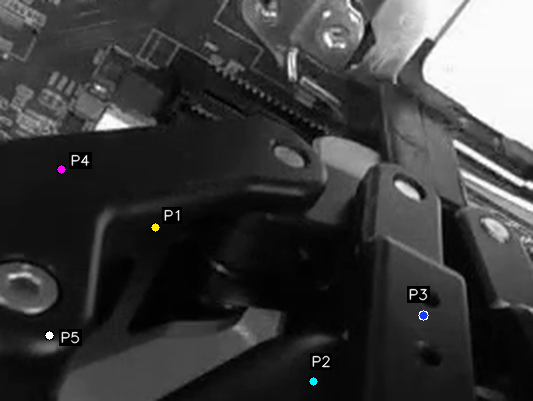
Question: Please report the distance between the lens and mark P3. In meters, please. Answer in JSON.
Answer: {"value_m": 0.088}

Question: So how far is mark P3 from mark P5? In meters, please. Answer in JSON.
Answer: {"value_m": 0.040}

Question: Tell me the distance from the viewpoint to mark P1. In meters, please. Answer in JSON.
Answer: {"value_m": 0.093}

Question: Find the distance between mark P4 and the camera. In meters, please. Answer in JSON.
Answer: {"value_m": 0.090}

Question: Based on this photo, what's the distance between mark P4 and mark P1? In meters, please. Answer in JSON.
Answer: {"value_m": 0.012}

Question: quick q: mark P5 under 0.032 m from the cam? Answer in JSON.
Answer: {"value": false}

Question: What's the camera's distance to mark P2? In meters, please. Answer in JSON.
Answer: {"value_m": 0.082}

